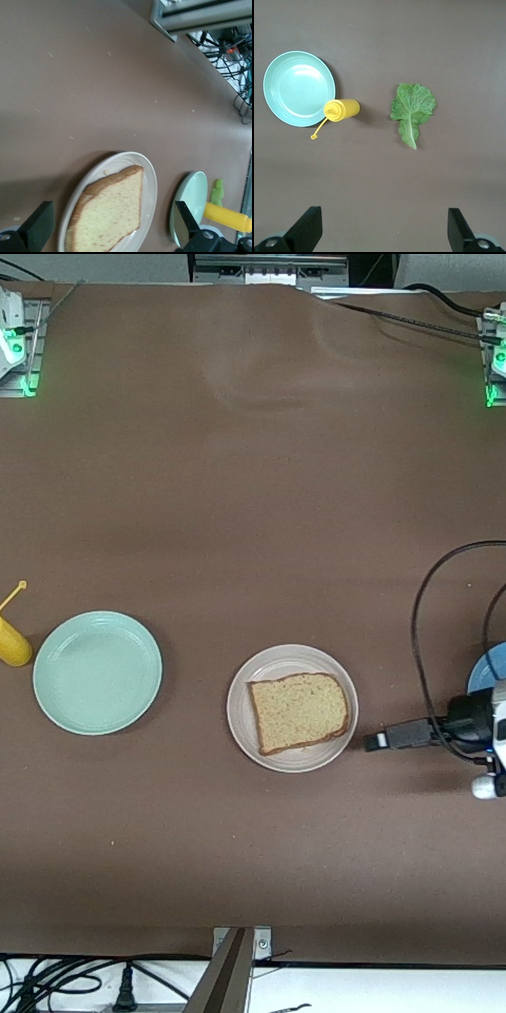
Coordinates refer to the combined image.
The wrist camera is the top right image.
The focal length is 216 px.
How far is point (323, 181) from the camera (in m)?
0.642
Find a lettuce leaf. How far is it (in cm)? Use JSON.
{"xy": [412, 108], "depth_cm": 57.0}
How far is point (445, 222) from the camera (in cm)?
64.0
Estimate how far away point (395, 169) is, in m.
0.622
